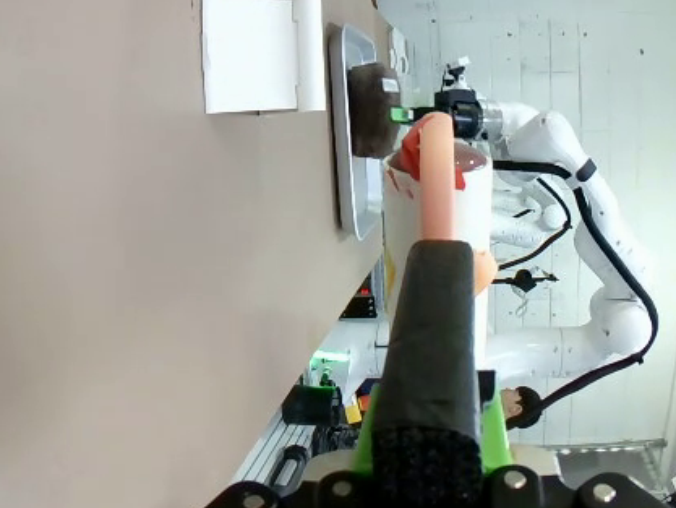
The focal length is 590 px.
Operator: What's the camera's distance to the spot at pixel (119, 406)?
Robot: Maybe 364 millimetres.
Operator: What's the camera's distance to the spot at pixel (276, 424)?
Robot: Maybe 1072 millimetres.
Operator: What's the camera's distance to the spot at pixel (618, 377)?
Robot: Maybe 3851 millimetres.
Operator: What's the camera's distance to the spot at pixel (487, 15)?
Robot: Maybe 3528 millimetres.
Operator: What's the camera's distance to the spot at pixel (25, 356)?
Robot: Maybe 280 millimetres.
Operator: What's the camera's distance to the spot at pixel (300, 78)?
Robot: Maybe 514 millimetres.
